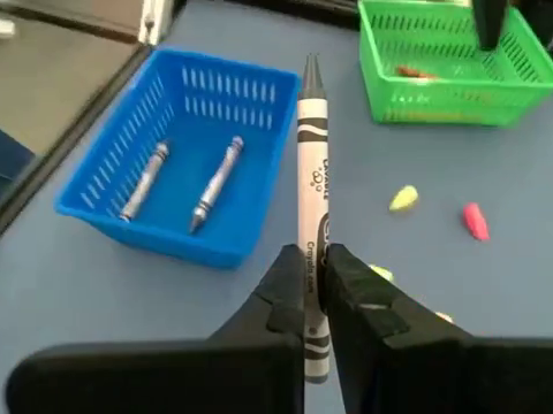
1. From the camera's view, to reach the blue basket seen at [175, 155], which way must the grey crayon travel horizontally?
left
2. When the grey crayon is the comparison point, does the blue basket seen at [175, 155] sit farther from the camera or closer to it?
farther
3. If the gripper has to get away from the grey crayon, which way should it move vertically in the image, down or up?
down
